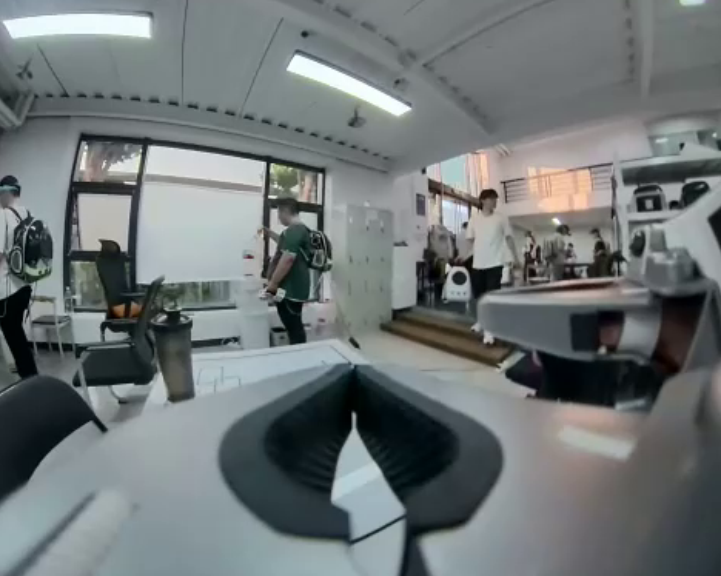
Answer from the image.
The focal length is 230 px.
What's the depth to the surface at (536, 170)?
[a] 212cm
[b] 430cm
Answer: b
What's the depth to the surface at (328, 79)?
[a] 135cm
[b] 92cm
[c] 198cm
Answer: a
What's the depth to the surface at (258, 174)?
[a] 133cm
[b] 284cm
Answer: b
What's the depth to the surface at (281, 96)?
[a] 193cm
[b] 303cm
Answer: a
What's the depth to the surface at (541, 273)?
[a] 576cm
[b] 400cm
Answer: b
